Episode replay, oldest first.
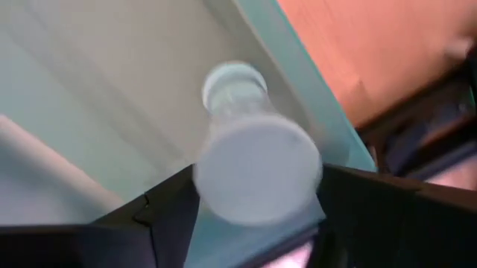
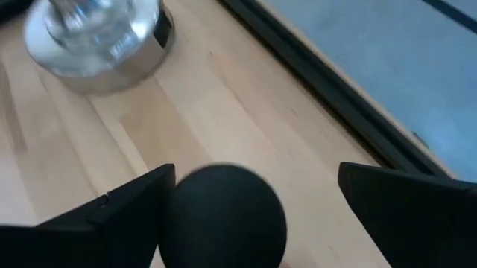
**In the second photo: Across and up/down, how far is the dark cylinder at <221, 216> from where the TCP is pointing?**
1.6 centimetres to the left / 0.0 centimetres down.

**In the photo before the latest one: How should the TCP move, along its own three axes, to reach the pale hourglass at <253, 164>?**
0.5 centimetres to the left / 1.6 centimetres up / 2.1 centimetres back.

